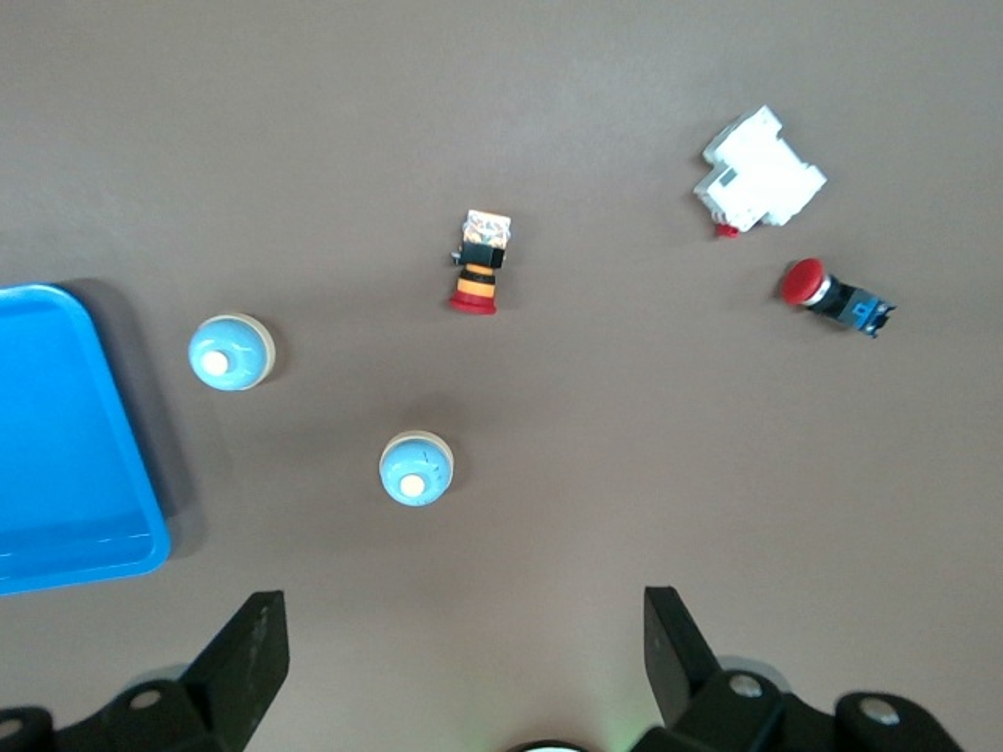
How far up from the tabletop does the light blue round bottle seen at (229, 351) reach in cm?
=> Its top is 4.2 centimeters up.
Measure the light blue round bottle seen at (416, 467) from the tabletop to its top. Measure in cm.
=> It's 4.1 centimeters tall.
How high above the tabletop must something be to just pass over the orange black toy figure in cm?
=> Its top is 2.6 centimeters up.
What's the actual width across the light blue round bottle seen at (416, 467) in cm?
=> That'd be about 6.2 centimeters.
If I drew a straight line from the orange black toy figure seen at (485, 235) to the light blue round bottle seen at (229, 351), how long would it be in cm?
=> Somewhere around 21.7 centimeters.
